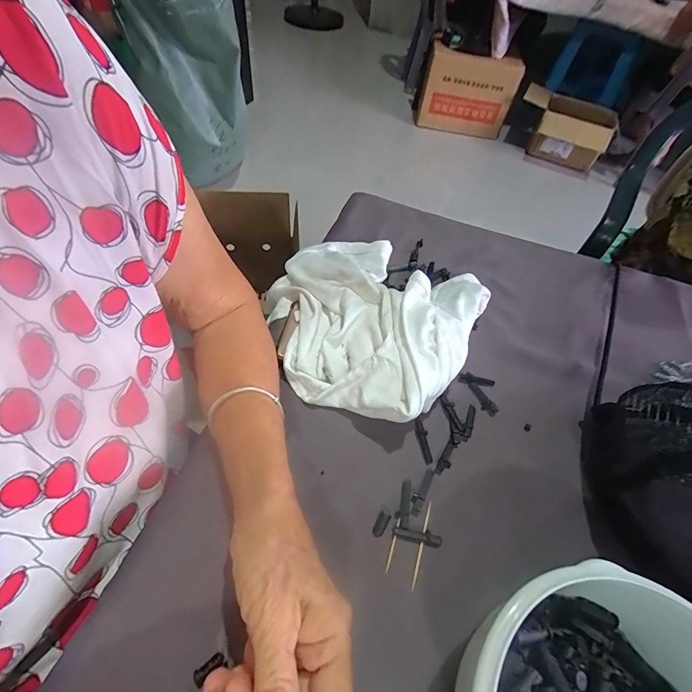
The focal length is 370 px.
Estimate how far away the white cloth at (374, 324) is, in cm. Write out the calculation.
Opposite edges: (262, 304), (487, 302)
True span ≈ 22.6 cm
Span in the image = √((487 - 262)² + (304 - 302)²) = 225 px
Depth = focal length × true span / span in the image = 370 × 22.6 / 225 = 37.2 cm
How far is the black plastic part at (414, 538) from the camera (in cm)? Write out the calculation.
Opposite edges: (392, 529), (442, 542)
True span ≈ 3.8 cm
Span in the image = √((442 - 392)² + (542 - 529)²) = 52 px
Depth = focal length × true span / span in the image = 370 × 3.8 / 52 = 27.0 cm
